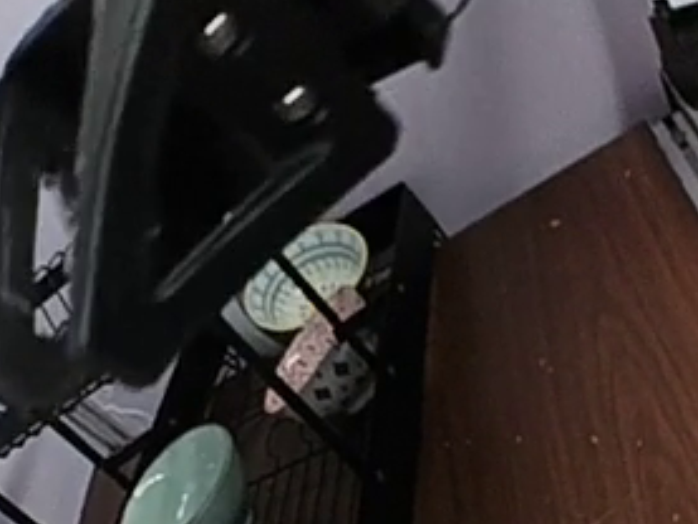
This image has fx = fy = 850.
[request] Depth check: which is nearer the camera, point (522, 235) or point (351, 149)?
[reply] point (351, 149)
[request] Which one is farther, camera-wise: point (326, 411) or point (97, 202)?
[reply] point (326, 411)
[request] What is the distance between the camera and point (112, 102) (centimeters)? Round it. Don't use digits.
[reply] fourteen centimetres
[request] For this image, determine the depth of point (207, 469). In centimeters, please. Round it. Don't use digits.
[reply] sixty centimetres
